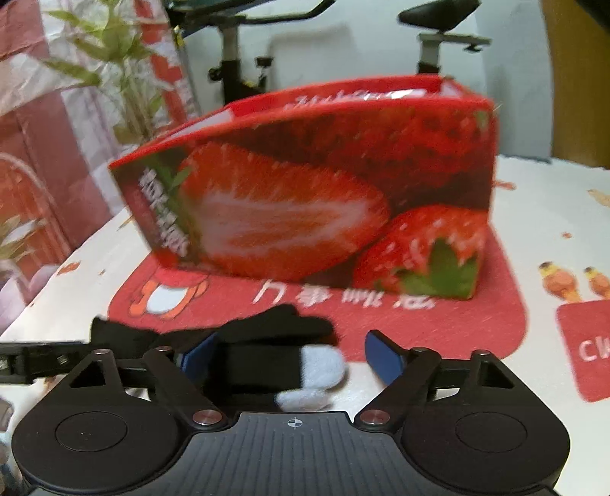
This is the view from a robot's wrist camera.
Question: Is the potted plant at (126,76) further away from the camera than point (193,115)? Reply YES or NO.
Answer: NO

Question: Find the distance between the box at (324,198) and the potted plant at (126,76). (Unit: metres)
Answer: 0.65

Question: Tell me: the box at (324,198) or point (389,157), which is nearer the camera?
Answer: point (389,157)

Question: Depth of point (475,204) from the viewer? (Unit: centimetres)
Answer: 12

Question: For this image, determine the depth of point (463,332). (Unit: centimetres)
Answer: 15

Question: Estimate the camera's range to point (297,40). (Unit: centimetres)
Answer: 82

